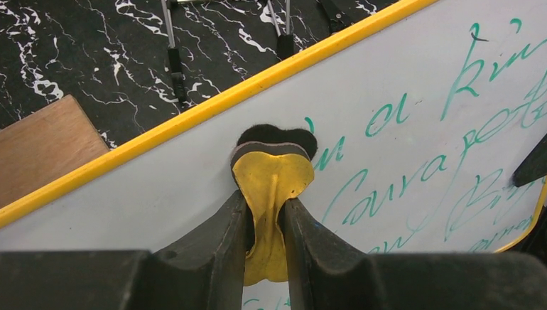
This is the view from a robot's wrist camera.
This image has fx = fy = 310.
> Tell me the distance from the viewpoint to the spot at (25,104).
As far as I can tell, the spot at (25,104) is 0.376 meters from the camera.
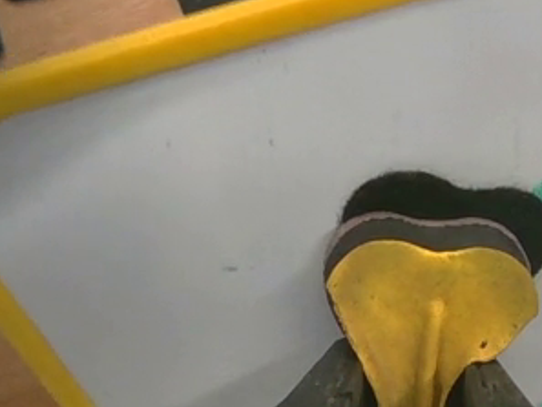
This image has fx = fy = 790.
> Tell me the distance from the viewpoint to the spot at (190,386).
As far as I can tell, the spot at (190,386) is 0.164 meters from the camera.
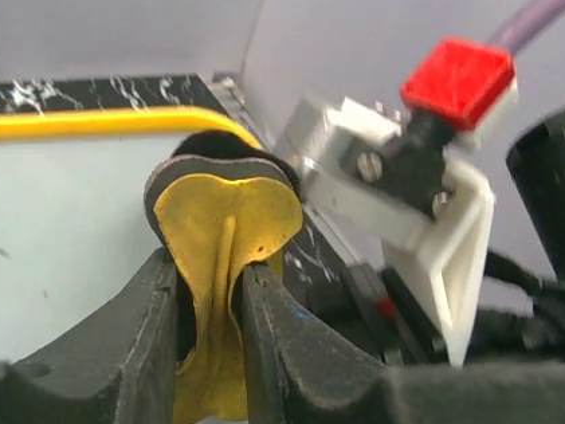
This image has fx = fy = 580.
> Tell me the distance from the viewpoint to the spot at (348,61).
As far as I can tell, the spot at (348,61) is 0.669 meters from the camera.
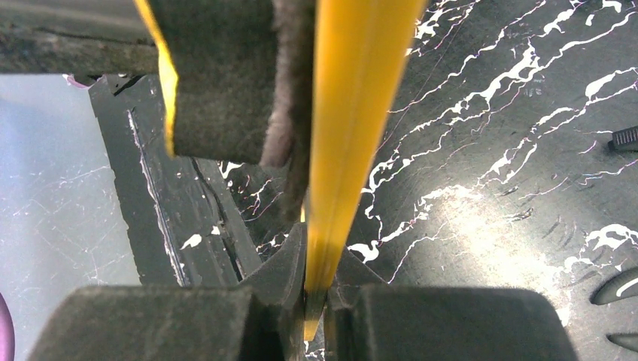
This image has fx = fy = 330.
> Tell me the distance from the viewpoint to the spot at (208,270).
As far as I can tell, the spot at (208,270) is 0.358 meters from the camera.
